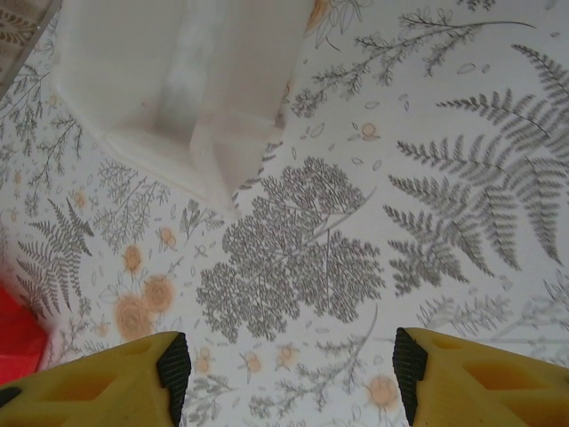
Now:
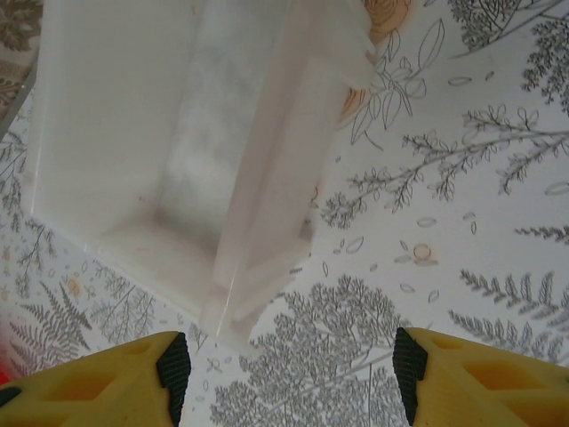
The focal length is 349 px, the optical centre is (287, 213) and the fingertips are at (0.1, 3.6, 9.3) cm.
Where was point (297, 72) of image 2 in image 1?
out of view
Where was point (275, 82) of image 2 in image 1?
out of view
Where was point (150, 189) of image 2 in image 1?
[152, 98]
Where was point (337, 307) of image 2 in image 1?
[303, 184]
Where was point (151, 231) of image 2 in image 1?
[151, 133]
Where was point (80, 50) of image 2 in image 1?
out of view
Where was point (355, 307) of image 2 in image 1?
[317, 182]
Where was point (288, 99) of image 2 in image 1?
out of view
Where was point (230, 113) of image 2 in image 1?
[219, 30]
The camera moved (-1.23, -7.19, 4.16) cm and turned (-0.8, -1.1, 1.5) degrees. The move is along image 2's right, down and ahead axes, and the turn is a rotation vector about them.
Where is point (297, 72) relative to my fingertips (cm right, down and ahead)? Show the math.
In image 1: out of view, so can't triangulate
Depth ≈ 10.1 cm
Right of the camera = (x − centre x) × depth / focal length = (297 − 287) × 10.1 / 349 = 0.3 cm
Down from the camera = (y − centre y) × depth / focal length = (72 − 213) × 10.1 / 349 = -4.1 cm
From the fingertips = (right, down, depth) − fingertips = (0.3, -4.1, 10.1) − (0.1, 3.6, 9.3) = (0.2, -7.7, 0.8) cm
Would closing now pinch that exact spot? no
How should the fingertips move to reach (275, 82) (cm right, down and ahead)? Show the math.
In image 1: out of view, so can't triangulate
Depth ≈ 10.0 cm
Right of the camera = (x − centre x) × depth / focal length = (275 − 287) × 10.0 / 349 = -0.3 cm
Down from the camera = (y − centre y) × depth / focal length = (82 − 213) × 10.0 / 349 = -3.8 cm
From the fingertips = (right, down, depth) − fingertips = (-0.3, -3.8, 10.0) − (0.1, 3.6, 9.3) = (-0.4, -7.4, 0.7) cm
Would closing now pinch that exact spot? no
